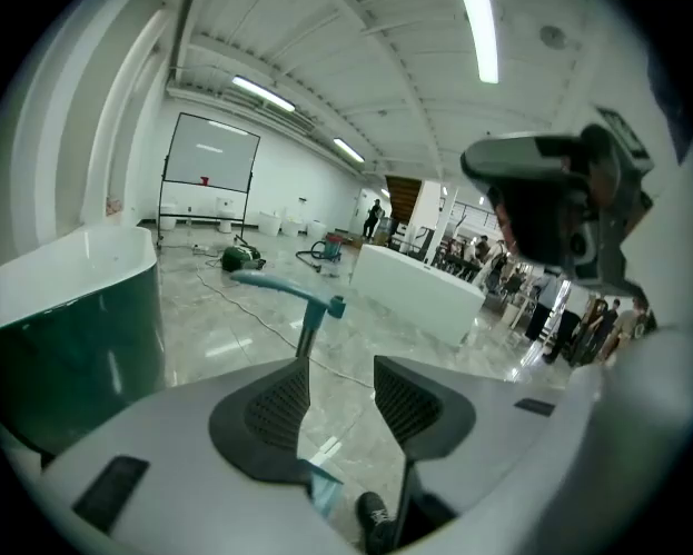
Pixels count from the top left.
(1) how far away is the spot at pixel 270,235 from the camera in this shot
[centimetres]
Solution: 389.5
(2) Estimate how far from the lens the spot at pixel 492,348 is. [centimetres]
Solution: 169.3
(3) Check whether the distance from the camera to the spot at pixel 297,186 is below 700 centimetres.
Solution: Yep.
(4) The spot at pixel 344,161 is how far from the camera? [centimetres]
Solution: 476.9
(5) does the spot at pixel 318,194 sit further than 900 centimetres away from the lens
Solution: Nope.
